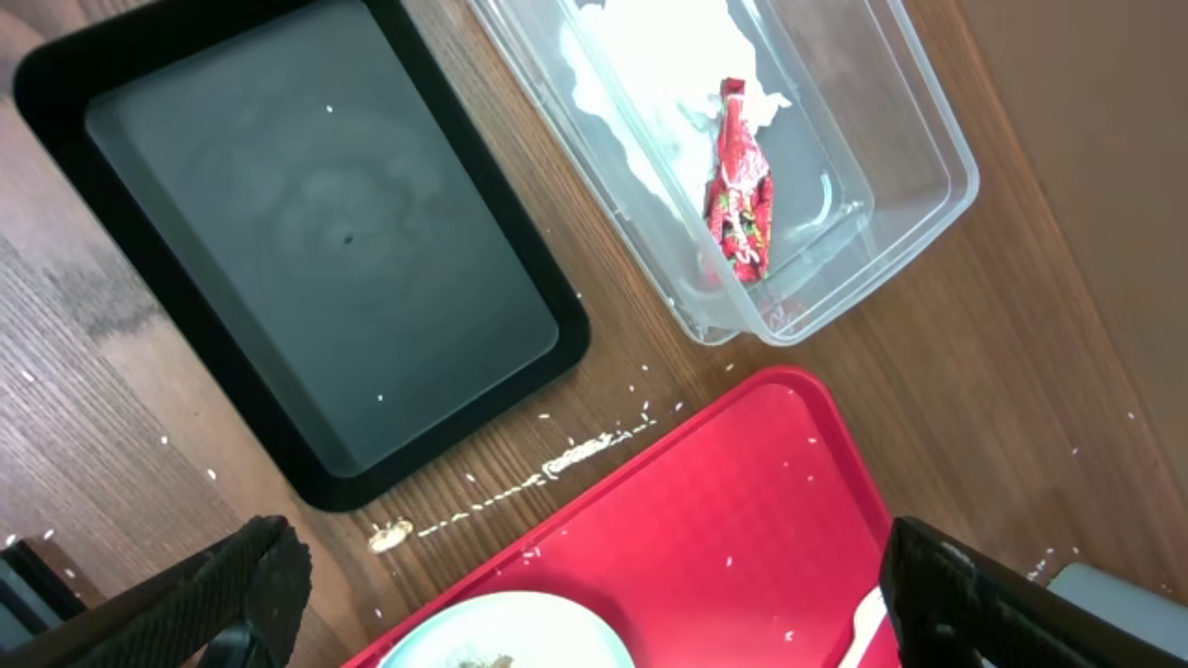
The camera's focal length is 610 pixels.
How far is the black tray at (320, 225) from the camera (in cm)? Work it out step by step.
Actual span ≈ 20.2 cm
Edge pixels: (162, 302), (459, 106)
Span in pixels = √((459 - 162)² + (302 - 106)²) = 356 px
Distance from the camera = focal length × actual span / span in pixels = 610 × 20.2 / 356 = 34.6 cm
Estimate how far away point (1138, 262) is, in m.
0.560
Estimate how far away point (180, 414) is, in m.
0.334
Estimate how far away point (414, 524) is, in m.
0.372
